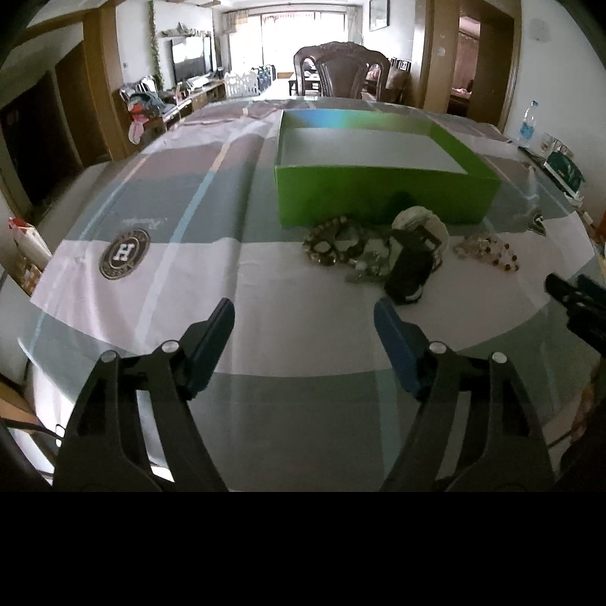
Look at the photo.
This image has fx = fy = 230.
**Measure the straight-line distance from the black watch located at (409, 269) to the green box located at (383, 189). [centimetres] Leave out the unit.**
9.1

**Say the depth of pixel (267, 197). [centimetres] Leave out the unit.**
29.4

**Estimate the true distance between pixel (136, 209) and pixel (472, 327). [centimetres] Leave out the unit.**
45.0

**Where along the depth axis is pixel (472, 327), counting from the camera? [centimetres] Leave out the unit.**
16.4

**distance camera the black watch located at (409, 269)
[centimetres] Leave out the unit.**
16.3

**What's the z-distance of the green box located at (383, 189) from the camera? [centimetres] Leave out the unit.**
21.9

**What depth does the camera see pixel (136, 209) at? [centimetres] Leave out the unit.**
28.8

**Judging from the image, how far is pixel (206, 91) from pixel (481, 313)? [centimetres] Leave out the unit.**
464.1

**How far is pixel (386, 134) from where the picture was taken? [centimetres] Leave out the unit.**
36.4

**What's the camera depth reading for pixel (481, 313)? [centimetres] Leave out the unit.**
17.2

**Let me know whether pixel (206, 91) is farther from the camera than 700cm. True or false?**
false

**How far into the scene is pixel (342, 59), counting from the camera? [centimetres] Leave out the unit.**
83.2

